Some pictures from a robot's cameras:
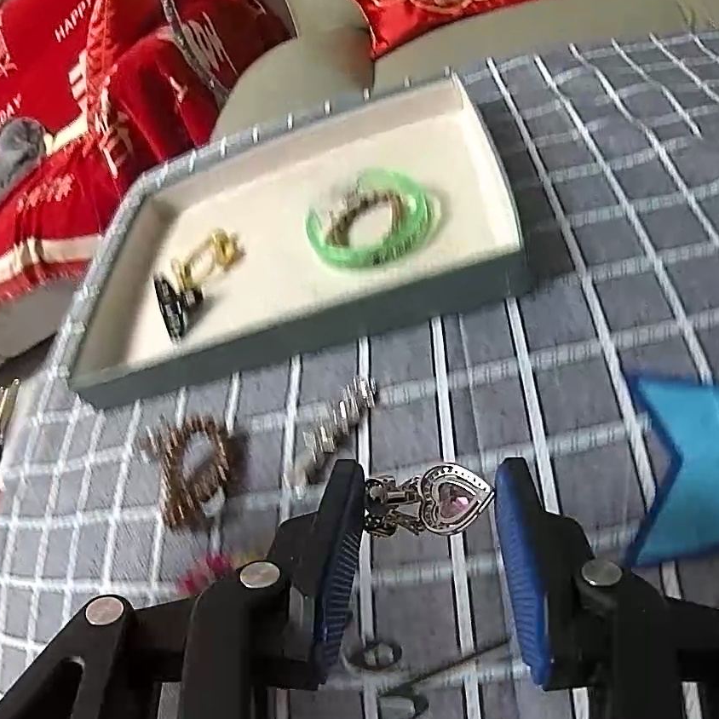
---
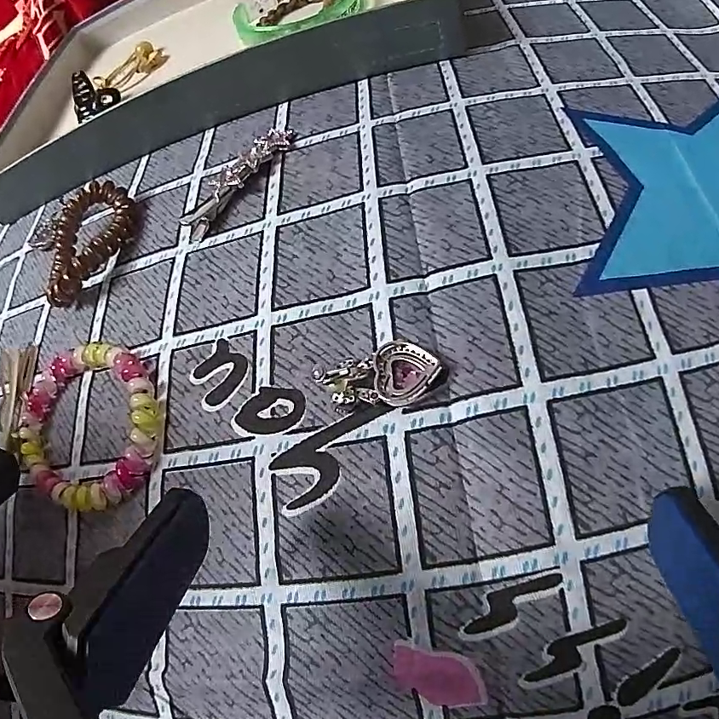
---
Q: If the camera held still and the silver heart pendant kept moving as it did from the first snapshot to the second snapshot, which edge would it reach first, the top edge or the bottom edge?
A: the top edge
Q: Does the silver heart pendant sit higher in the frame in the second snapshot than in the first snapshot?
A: yes
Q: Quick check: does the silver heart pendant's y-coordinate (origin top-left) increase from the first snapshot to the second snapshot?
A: no
